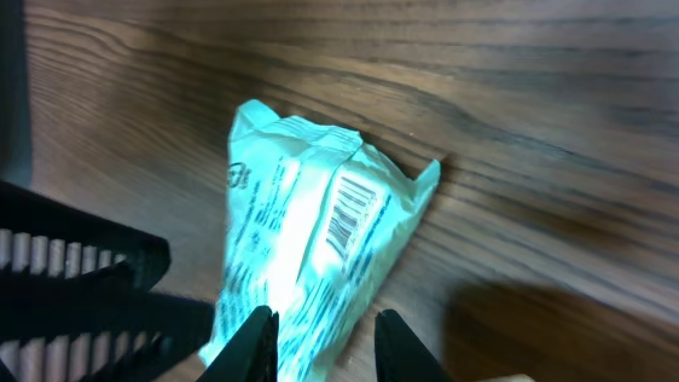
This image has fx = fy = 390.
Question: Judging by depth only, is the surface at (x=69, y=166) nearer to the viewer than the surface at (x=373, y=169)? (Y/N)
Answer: N.

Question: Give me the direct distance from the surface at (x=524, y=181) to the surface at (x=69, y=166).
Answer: 12 in.

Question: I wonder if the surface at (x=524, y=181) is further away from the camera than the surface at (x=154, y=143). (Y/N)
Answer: N.

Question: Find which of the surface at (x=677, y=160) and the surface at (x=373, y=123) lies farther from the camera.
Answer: The surface at (x=373, y=123).

